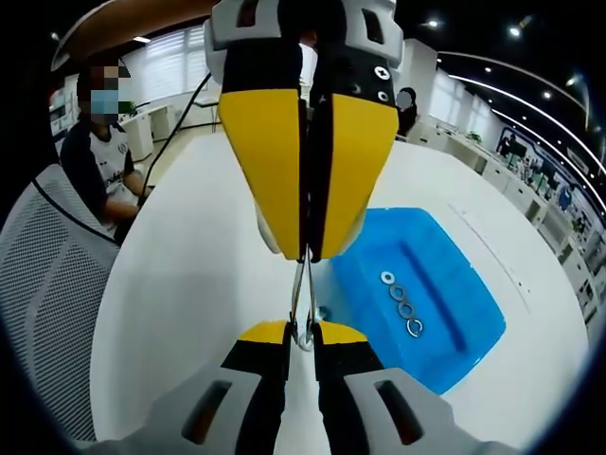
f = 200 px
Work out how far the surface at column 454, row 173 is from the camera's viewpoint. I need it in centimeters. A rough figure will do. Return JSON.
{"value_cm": 52}
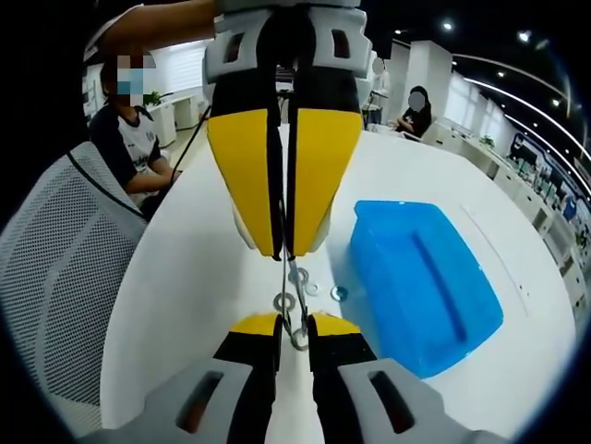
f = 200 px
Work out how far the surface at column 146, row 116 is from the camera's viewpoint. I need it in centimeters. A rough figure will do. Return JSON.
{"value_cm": 52}
